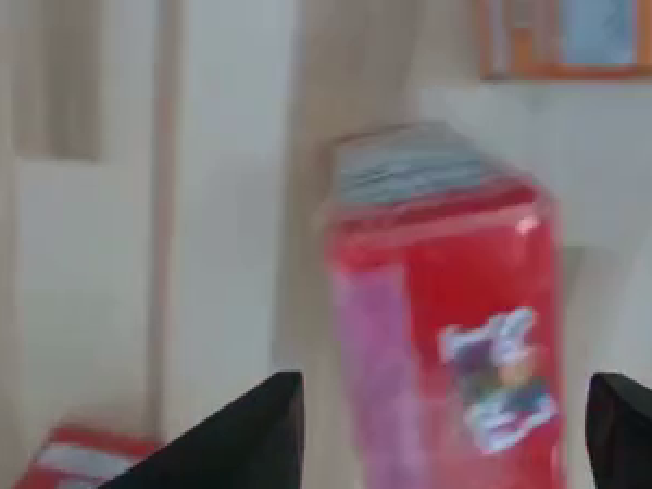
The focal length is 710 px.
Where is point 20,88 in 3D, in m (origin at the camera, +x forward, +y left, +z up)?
(0.224, 0.093, 0.047)

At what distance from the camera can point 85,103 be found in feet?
0.742

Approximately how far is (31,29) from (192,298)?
0.314ft

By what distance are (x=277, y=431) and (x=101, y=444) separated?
7.38 inches

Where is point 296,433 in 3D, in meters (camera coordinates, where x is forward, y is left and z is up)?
(0.094, 0.004, -0.026)

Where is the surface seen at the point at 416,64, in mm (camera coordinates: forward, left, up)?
(232, -30, 59)

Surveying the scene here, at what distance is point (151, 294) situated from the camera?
0.239 meters

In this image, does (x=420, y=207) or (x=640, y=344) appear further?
(x=640, y=344)

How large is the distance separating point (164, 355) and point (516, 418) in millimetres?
146

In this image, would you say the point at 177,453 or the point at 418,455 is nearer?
the point at 177,453

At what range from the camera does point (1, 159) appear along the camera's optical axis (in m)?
0.227

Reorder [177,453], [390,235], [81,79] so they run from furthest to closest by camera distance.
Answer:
[81,79] → [390,235] → [177,453]

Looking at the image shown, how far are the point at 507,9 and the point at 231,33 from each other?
0.086m

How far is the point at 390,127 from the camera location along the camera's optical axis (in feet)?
0.774

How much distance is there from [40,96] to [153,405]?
0.109m

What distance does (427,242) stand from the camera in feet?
0.408

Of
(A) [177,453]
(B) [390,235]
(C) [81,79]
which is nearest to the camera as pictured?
(A) [177,453]

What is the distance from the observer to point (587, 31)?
146 mm

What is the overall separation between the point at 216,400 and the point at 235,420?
17.2 cm

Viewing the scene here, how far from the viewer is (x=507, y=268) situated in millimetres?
125

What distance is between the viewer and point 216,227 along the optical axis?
0.775 feet

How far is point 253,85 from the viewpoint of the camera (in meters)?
0.230

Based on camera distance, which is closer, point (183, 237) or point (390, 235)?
point (390, 235)
